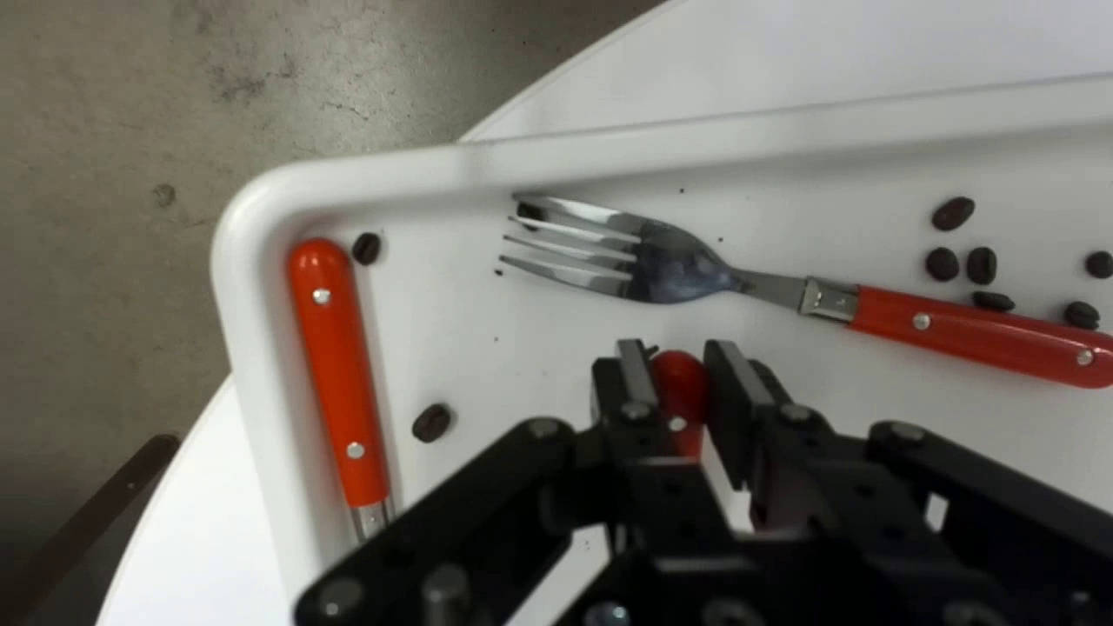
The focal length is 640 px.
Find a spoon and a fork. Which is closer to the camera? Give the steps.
Spoon: pixel (681, 393), depth ≈ 16.1 cm
Fork: pixel (683, 264), depth ≈ 19.1 cm
Compare the depths: 16.1 < 19.1
Closer to the camera: spoon
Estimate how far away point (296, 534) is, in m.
0.187
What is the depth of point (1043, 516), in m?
0.100
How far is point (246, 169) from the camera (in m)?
0.920
